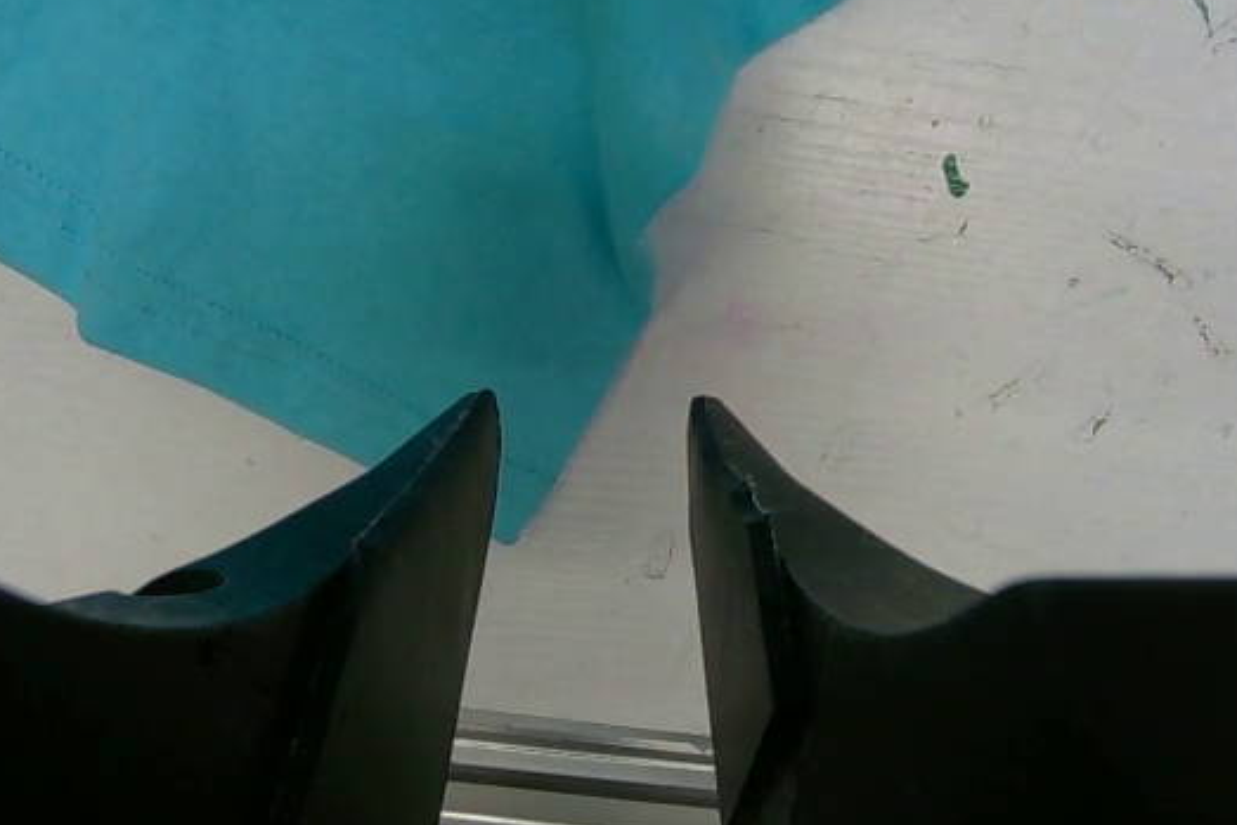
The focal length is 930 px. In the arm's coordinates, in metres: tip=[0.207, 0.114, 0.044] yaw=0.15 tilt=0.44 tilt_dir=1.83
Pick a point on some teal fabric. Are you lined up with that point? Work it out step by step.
Teal fabric: pixel (322, 53)
Spot straight below the gripper: (606, 328)
Offset right in the image: about -0.048 m
Offset up in the image: about 0.052 m
Image right, in the arm's axes = (cos(yaw), sin(yaw)) = (cos(0.15), sin(0.15)) = (0.989, 0.149)
Image up, in the arm's axes = (-sin(yaw), cos(yaw)) = (-0.149, 0.989)
Move = offset right * image right + offset up * image up = -0.048 * (0.989, 0.149) + 0.052 * (-0.149, 0.989) = (-0.055, 0.044) m
Target = tip + move = (0.207, 0.114) + (-0.055, 0.044) = (0.152, 0.158) m
Length of the move = sqrt((-0.055)^2 + 0.044^2) = 0.070 m
Lined up (within 0.02 m)? 0.070 >= 0.02, so no
